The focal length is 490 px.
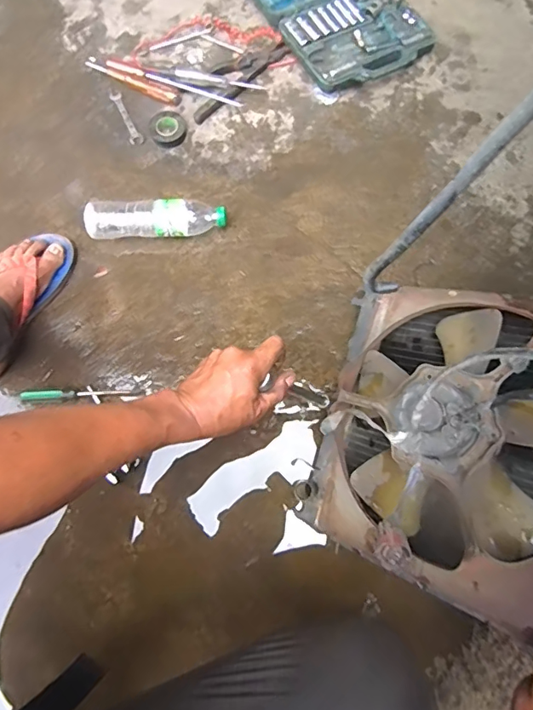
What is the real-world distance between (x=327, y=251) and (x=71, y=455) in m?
0.534

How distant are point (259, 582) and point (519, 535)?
1.159 ft

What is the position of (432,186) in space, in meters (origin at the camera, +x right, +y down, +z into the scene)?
(0.274, -0.280, 0.798)

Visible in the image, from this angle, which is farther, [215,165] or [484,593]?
[215,165]

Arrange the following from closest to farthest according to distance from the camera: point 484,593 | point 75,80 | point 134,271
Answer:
point 484,593, point 134,271, point 75,80

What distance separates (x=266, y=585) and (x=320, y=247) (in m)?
0.500

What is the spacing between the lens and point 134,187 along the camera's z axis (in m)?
0.825

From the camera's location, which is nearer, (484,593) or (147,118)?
(484,593)

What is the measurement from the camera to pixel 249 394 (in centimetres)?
49.6

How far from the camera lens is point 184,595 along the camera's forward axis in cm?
67.5

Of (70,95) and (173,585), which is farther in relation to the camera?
(70,95)

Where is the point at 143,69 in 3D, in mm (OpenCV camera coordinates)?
(-224, -520, 858)

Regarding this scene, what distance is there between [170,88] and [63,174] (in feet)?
0.803

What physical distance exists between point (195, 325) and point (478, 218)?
48.8 cm

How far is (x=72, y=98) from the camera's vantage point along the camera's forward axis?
85.1cm

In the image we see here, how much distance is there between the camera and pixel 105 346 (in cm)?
75.6

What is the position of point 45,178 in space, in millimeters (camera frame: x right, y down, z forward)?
(-378, -303, 819)

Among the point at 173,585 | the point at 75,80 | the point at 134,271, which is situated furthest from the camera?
the point at 75,80

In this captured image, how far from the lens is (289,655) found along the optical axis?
407mm

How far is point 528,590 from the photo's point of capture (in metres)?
0.462

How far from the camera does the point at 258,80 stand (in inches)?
33.83

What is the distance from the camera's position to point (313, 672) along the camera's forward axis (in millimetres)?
387

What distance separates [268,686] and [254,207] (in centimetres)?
64.8
